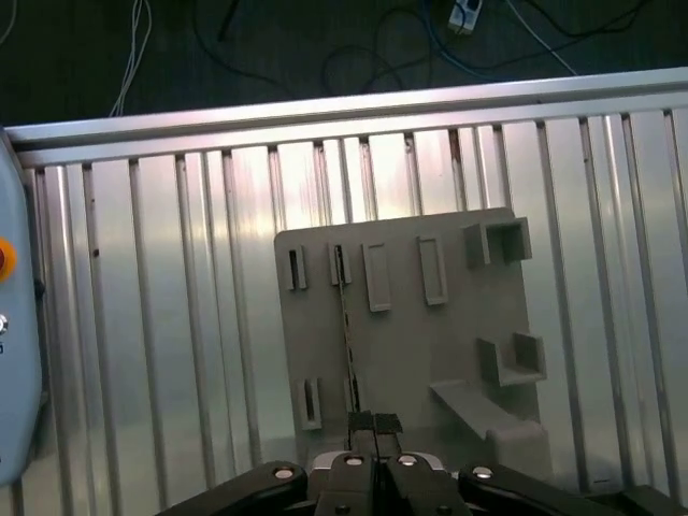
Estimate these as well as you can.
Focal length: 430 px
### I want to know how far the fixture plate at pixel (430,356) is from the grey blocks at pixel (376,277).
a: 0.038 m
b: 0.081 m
b

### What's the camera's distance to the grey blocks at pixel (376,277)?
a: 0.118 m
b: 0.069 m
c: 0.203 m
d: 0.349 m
d

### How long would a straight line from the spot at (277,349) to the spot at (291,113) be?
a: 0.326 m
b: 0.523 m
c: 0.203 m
c

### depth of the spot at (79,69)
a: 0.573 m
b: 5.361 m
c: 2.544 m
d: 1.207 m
d

